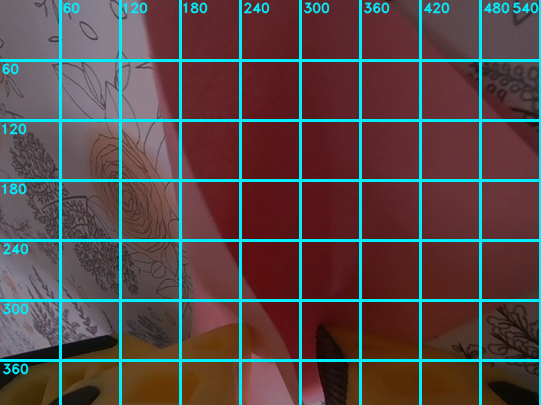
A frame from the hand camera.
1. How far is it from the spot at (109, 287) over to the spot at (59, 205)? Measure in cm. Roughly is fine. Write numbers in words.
four centimetres
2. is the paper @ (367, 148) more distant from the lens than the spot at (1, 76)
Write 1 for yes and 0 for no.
0
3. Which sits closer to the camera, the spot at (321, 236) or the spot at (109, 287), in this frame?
the spot at (321, 236)
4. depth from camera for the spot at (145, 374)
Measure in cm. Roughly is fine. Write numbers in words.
seven centimetres
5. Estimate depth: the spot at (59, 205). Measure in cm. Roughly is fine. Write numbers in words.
sixteen centimetres
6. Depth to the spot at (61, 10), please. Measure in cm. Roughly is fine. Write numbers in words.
eleven centimetres
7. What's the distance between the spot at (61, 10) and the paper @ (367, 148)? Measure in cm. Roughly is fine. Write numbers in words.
nine centimetres
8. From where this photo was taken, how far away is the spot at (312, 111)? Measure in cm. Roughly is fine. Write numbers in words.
seven centimetres
